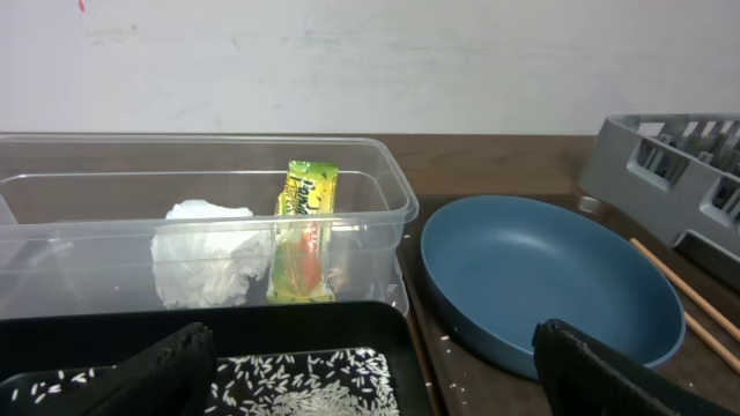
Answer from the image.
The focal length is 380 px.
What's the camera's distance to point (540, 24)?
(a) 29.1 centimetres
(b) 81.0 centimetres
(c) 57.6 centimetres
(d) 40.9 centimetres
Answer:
c
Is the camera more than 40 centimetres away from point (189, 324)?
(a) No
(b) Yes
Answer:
a
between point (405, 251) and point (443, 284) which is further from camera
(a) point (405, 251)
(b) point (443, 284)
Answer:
a
